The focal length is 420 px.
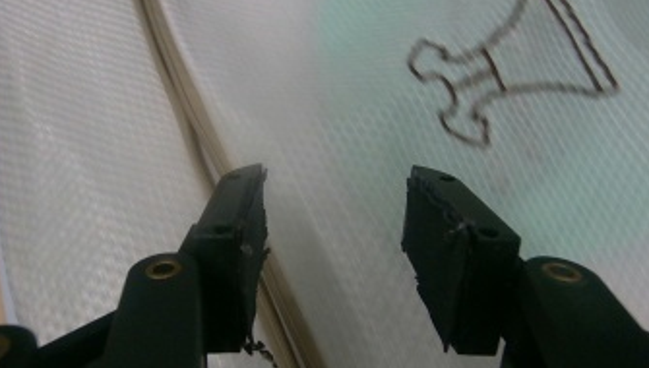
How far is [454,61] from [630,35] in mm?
76

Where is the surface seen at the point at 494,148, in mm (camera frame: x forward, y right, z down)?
(169, 66, -14)

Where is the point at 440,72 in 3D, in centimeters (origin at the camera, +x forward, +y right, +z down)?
(18.0, 4.8, -4.7)

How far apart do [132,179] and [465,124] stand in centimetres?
13.2

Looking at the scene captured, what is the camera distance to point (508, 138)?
0.171 metres

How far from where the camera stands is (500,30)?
0.617 feet

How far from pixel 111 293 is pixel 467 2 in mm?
190

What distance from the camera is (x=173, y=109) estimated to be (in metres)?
0.171

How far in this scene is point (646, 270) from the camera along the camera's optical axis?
0.154 meters

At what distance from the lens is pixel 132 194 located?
0.509 ft

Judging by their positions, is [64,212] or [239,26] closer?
[64,212]

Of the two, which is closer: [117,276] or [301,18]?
[117,276]

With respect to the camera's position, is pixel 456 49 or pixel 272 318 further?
pixel 456 49

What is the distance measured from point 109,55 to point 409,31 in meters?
0.133

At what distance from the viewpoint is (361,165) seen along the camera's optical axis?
160 millimetres

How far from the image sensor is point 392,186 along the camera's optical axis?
0.158m

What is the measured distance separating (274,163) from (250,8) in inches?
3.25

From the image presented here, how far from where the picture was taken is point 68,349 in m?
0.059

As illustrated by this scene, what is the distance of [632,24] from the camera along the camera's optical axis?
190 mm

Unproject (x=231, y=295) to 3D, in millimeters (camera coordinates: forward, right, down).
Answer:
(75, -17, 20)

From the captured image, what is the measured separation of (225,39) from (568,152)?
5.85 inches
